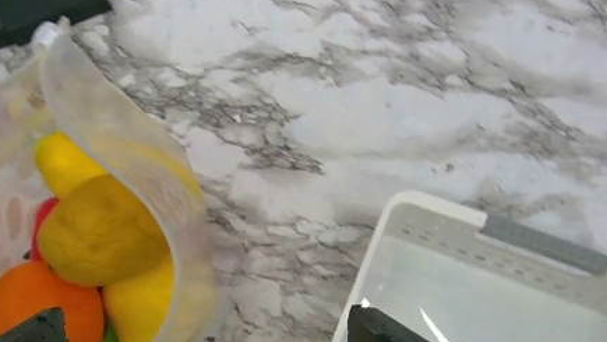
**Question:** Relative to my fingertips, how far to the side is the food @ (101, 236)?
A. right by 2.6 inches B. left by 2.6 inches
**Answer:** B.

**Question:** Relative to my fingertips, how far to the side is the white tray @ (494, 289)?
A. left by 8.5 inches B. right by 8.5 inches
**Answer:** B.

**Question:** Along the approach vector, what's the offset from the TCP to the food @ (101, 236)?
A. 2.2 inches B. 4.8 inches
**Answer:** B.

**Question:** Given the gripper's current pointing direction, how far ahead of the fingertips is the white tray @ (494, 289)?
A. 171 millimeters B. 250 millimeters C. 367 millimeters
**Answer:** A.

